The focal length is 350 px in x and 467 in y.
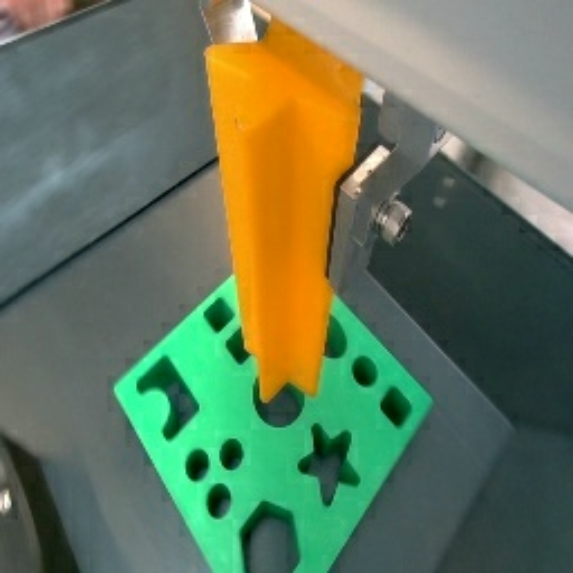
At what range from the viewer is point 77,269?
1.542 ft

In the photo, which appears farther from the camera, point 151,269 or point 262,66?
point 151,269

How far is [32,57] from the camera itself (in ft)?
1.472

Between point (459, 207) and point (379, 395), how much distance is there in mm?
168

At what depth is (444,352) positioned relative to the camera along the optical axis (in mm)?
428

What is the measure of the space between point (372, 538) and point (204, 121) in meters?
0.490

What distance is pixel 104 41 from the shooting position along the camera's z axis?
0.488 metres

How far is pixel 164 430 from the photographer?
1.094ft

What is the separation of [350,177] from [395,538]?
317 millimetres

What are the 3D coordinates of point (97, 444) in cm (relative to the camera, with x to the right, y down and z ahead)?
(-19.5, 12.7, 37.0)

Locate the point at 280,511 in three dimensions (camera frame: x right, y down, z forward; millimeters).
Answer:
(1, 153, 315)

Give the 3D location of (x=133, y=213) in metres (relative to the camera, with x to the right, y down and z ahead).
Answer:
(-0.215, -0.080, 0.508)

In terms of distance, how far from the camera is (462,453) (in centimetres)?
37.5

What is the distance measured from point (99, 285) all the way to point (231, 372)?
0.225 meters

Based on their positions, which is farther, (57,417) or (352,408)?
(57,417)

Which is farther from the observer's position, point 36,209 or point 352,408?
point 36,209

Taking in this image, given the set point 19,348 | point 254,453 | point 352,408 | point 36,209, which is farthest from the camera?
point 36,209

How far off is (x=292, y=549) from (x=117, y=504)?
17.6cm

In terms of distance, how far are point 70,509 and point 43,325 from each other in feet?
0.586

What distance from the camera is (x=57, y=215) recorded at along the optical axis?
18.25 inches

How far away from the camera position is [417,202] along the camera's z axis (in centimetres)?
39.3

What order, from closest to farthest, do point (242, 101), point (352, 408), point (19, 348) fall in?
point (242, 101) → point (352, 408) → point (19, 348)

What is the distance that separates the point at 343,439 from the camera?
34.5 centimetres
